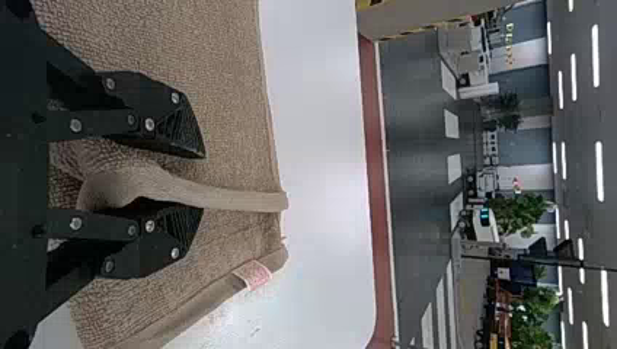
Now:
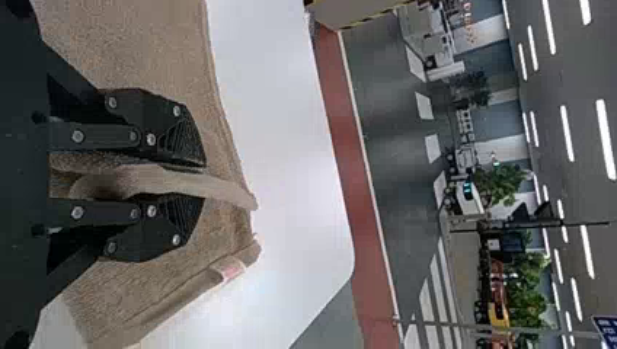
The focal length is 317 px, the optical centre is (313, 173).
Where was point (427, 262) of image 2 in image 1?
[433, 285]
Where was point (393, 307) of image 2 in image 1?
[394, 328]
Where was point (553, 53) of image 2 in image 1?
[596, 85]
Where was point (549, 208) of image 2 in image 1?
[570, 247]
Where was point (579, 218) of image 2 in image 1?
[600, 262]
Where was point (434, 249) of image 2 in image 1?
[442, 272]
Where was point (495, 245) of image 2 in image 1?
[505, 274]
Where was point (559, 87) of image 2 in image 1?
[597, 122]
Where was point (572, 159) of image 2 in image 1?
[601, 198]
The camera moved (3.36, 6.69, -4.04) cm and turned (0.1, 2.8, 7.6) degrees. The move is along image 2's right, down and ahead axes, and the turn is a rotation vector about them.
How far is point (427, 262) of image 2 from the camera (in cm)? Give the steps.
Same point in image 1: (433, 285)
Lens distortion: small
With the camera's turn undone = (433, 285) rotated by (-0.1, -2.8, -7.6) degrees = (429, 268)
Shift in y = 268 - 262 = 6 px, too small to triangulate
Depth ≈ 478.0 cm
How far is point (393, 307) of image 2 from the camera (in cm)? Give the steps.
Same point in image 1: (394, 328)
Lens distortion: small
With the camera's turn undone = (394, 328) rotated by (-0.1, -2.8, -7.6) degrees = (397, 316)
Shift in y = 316 - 307 = 9 px, too small to triangulate
Depth ≈ 321.0 cm
